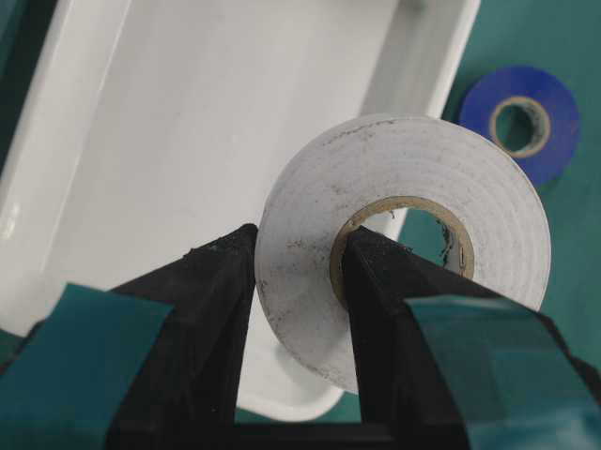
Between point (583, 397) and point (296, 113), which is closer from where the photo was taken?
point (583, 397)

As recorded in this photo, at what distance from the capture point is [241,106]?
376 millimetres

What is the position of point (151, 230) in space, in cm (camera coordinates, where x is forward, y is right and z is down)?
(37.8, -8.9, 0.6)

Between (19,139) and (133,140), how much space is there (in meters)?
0.068

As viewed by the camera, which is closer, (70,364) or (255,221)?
(70,364)

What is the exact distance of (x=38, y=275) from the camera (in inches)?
14.47

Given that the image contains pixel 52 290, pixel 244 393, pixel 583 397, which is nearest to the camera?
pixel 583 397

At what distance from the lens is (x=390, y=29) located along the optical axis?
1.236ft

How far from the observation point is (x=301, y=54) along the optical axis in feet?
1.233

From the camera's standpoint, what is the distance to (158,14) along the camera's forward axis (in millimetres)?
371

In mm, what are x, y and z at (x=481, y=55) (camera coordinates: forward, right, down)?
(380, 120, -105)

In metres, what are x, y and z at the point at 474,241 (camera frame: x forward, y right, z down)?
(0.154, 0.047, 0.005)

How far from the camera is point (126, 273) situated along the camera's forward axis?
124 mm

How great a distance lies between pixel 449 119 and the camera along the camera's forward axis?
38.2 cm

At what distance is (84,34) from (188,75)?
0.064 m

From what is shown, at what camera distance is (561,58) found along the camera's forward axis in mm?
381

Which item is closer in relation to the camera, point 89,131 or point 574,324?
point 574,324

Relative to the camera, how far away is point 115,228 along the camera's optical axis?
37.6 centimetres

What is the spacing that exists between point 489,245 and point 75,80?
28.1 cm

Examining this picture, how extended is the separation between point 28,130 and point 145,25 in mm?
99

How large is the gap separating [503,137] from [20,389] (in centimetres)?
35.2

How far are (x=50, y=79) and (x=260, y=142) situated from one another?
0.127 meters

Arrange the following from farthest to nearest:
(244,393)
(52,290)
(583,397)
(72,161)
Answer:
(72,161) → (244,393) → (52,290) → (583,397)
